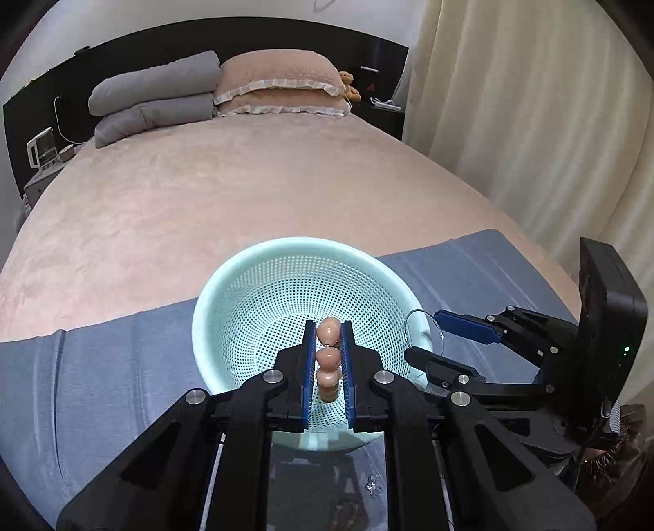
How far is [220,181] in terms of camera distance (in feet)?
1.59

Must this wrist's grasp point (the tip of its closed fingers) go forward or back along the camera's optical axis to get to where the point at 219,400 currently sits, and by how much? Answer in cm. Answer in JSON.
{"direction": "back", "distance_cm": 6.1}

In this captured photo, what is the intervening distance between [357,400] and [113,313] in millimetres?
334

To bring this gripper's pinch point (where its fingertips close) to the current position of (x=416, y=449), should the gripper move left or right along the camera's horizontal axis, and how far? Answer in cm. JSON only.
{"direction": "right", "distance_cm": 2.3}

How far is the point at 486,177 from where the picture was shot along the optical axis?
1028 millimetres

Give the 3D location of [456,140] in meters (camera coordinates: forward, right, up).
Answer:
(1.127, 0.723, 0.699)

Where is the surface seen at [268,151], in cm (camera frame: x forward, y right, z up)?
(63.3, -15.7, 31.9)

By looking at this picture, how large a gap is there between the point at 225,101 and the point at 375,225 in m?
0.99

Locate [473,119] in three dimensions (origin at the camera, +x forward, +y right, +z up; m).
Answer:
(0.979, 0.767, 0.768)

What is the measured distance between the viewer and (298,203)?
1.507 feet

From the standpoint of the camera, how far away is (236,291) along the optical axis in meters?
0.23

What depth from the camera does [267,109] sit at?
0.99 meters

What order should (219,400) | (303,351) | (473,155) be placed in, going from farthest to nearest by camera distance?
(473,155), (303,351), (219,400)

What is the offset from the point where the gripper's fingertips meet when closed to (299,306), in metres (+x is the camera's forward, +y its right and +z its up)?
(0.161, -0.031, -0.012)

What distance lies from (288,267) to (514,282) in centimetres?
43.3

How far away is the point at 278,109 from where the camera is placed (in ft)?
3.32

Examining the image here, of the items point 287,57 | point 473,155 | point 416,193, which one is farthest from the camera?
point 473,155

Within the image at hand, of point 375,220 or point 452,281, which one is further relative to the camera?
point 375,220

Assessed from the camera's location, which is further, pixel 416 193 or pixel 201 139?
pixel 201 139

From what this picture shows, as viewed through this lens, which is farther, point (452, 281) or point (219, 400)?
point (452, 281)

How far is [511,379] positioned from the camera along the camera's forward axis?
0.26 metres

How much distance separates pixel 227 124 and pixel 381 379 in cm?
104.1

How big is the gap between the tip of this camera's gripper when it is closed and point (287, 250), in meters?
0.15

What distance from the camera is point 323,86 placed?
985 millimetres

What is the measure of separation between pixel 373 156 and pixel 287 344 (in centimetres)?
65.9

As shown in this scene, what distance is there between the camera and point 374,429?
0.06 m

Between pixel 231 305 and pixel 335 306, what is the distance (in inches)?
4.83
